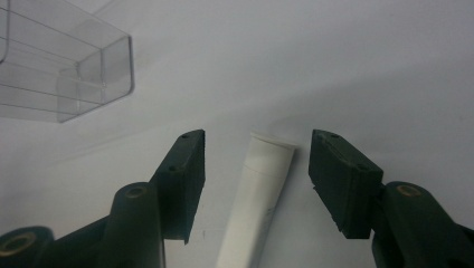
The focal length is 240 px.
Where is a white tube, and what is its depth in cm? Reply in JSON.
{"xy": [271, 152], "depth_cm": 12.7}
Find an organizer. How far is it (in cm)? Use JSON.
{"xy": [66, 63], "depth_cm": 24.5}
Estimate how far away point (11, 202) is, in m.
0.31
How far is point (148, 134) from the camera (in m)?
0.20
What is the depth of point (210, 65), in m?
0.18
